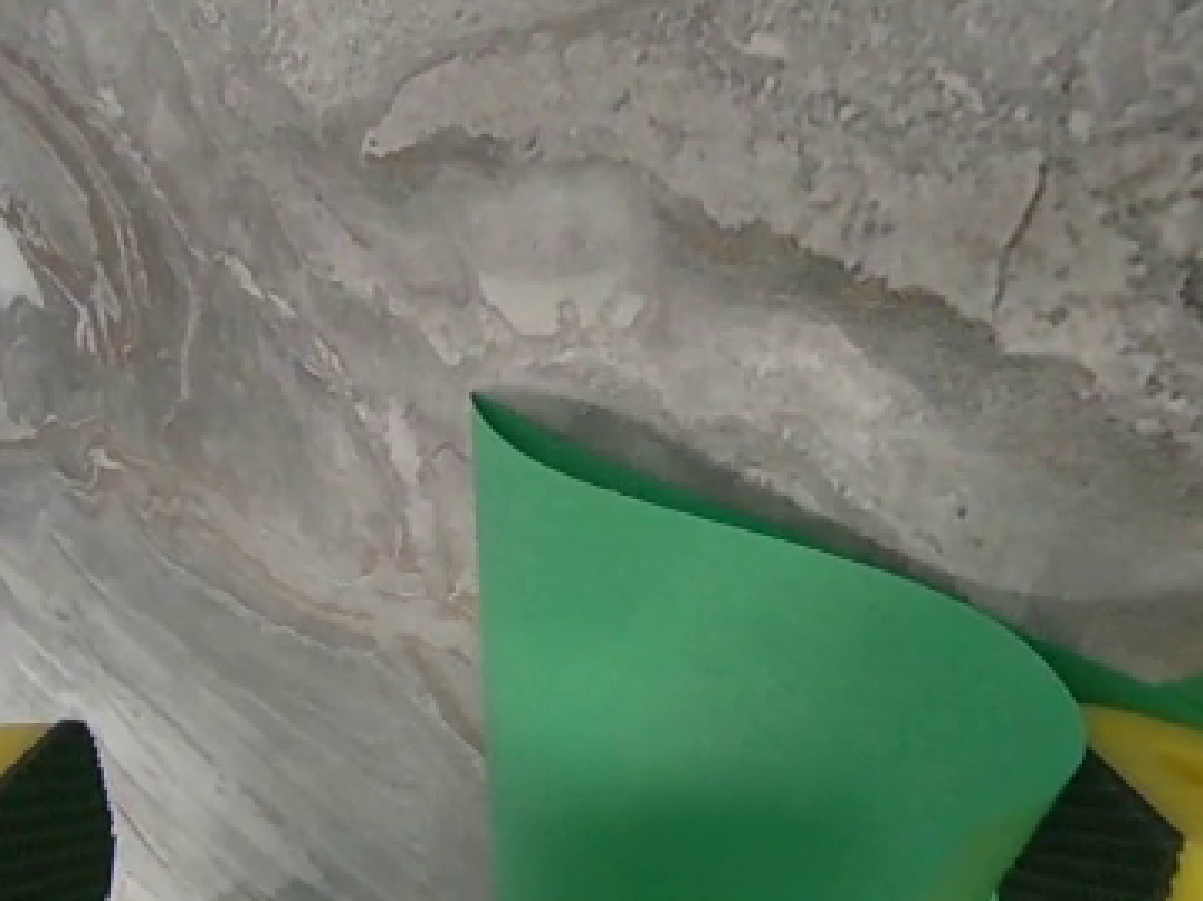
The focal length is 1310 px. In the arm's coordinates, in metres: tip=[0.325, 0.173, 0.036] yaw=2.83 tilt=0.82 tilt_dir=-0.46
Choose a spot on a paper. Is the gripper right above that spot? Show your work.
Paper: at (738, 815)
Going straight down, the gripper lands at: (771, 632)
Error right in the image ≈ -0.003 m
Error up in the image ≈ -0.022 m
Image right, in the arm's axes = (cos(yaw), sin(yaw)) = (cos(2.83), sin(2.83)) = (-0.952, 0.307)
Image up, in the arm's axes = (-sin(yaw), cos(yaw)) = (-0.307, -0.952)
Move = error right * image right + error up * image up = -0.003 * (-0.952, 0.307) + (-0.022) * (-0.307, -0.952) = (0.010, 0.020) m
Target = tip + move = (0.325, 0.173) + (0.010, 0.020) = (0.335, 0.193) m
Distance to move = sqrt(0.010^2 + 0.020^2) = 0.022 m
Lined up (within 0.02 m)? 0.022 >= 0.02, so no
